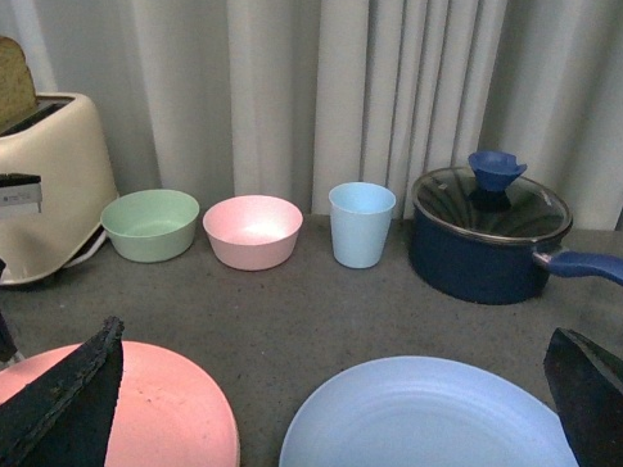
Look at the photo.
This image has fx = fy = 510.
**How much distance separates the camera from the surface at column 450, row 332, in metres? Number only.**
0.514

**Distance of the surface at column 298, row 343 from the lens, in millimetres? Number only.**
491

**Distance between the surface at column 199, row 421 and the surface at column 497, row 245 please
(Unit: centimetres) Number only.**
32.1

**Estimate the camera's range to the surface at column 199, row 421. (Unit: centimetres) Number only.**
38.3

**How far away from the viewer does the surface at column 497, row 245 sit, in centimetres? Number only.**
50.7

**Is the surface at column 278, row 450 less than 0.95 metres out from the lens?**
Yes

